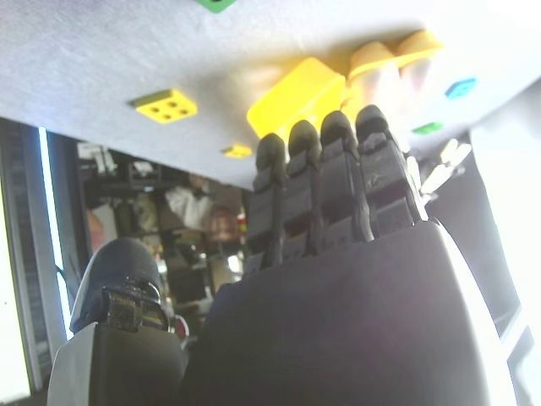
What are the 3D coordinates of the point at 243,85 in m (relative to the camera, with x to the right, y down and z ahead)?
(-0.043, -0.122, 0.261)

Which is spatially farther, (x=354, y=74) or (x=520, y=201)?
(x=520, y=201)

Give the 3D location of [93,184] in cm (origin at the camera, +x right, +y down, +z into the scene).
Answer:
(-59.7, -9.6, 84.6)

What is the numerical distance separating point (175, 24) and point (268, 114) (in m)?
0.09

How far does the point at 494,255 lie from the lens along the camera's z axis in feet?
1.78

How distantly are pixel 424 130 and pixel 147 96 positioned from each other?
464mm

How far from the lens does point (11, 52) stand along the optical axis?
0.545 feet

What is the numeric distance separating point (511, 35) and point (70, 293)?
0.63m

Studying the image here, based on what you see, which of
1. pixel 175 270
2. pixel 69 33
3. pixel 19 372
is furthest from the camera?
pixel 175 270

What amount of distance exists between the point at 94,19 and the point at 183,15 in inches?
1.99

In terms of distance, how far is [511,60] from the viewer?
0.32 metres

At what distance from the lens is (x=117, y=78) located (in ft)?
0.70

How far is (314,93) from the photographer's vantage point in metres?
0.23

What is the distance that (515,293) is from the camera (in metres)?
0.52

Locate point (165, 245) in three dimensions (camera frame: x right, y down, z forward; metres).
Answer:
(-0.602, 0.143, 1.354)

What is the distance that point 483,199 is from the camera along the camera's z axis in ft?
1.85

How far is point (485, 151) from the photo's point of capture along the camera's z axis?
0.55 m

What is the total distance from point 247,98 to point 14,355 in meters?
0.42

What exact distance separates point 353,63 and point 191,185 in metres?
0.96

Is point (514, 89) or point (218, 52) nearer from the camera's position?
point (218, 52)

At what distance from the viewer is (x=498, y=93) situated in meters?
0.41

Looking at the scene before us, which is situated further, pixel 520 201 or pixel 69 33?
pixel 520 201

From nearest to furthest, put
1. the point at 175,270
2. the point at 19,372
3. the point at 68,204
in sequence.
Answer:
the point at 19,372 < the point at 68,204 < the point at 175,270
